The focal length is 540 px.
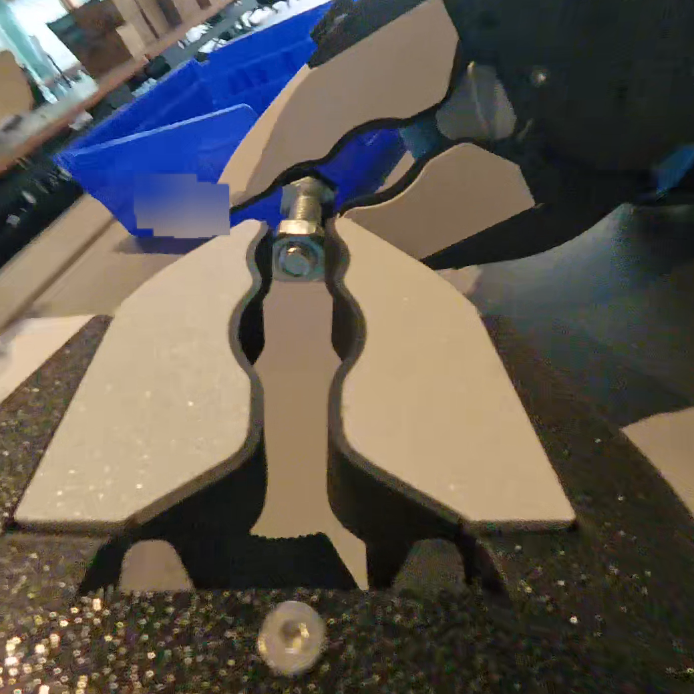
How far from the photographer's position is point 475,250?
16.3 centimetres

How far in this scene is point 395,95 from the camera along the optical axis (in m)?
0.148

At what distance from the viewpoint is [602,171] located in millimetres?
155

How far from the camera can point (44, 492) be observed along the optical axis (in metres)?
0.065

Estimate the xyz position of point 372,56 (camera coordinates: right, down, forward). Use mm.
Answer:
(7, -83, 145)

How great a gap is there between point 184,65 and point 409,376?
0.602 m

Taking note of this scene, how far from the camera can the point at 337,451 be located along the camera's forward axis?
0.242 feet

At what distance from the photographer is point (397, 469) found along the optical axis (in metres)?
0.072

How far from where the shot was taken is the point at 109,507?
0.065 meters

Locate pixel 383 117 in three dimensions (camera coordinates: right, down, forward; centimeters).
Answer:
(1.0, -6.7, 15.0)

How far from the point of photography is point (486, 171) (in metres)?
0.155

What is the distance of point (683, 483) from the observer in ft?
0.572

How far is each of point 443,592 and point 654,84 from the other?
0.148m

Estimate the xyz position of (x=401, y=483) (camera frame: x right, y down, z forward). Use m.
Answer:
(0.006, 0.016, 0.070)
